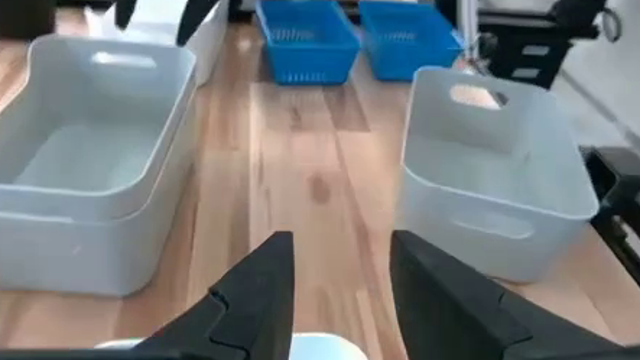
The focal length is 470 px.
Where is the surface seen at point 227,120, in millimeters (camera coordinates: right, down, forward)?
(-100, -64, 503)

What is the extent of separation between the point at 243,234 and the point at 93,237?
0.407 ft

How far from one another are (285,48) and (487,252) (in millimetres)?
322

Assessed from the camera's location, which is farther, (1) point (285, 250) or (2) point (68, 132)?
(2) point (68, 132)

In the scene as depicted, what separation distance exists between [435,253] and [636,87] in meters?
3.291

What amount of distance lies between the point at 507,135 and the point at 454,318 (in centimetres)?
46.2

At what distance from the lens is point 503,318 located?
66 millimetres

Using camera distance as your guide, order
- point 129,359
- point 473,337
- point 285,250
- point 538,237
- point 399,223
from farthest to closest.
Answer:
point 399,223 > point 538,237 > point 285,250 > point 473,337 > point 129,359

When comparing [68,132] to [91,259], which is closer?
[91,259]

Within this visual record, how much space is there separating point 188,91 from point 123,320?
0.183 meters

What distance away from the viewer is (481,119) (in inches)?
19.39

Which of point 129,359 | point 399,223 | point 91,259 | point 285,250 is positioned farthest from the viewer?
point 399,223

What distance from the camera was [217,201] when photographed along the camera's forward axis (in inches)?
15.91

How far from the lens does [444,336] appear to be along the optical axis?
0.078 metres

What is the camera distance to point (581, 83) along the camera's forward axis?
2.752 meters

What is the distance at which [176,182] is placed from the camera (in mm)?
371

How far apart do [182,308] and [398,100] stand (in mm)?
372

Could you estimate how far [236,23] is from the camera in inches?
27.70

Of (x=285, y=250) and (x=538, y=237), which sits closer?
(x=285, y=250)

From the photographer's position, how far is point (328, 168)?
0.458 meters

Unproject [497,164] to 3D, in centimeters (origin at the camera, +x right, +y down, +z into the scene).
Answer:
(18.7, -1.7, 49.7)

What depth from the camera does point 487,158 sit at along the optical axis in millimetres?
502

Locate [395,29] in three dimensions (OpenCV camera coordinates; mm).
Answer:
(115, -231, 717)
